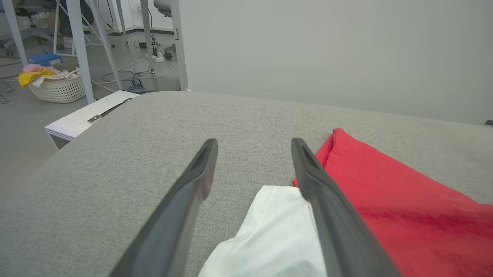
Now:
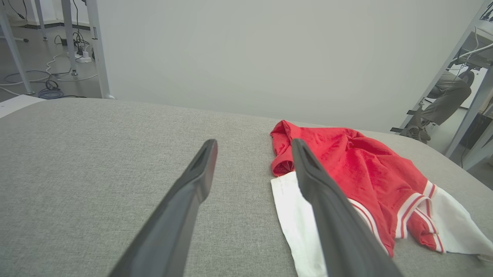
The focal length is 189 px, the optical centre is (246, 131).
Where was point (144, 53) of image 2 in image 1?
[218, 49]
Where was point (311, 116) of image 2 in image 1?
[386, 106]
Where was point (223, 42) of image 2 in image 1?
[292, 32]
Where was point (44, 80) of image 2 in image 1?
[130, 79]
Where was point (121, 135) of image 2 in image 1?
[214, 122]
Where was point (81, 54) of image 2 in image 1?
[156, 55]
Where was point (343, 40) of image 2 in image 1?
[432, 17]
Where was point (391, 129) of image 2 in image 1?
[486, 122]
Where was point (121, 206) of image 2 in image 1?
[227, 180]
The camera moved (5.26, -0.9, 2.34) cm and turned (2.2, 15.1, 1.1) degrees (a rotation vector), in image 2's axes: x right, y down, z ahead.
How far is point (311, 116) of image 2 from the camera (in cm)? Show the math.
In image 1: (386, 106)
Lens distortion: small
Without the rotation = (386, 106) rotated by (-2.2, -15.1, -1.1) degrees = (319, 114)
Parallax in x = 319 − 311 = 8 px, too small to triangulate
Estimated depth ≈ 75.2 cm
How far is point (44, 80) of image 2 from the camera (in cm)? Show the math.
In image 1: (130, 79)
Lens distortion: too large to triangulate
Estimated depth ≈ 111.6 cm
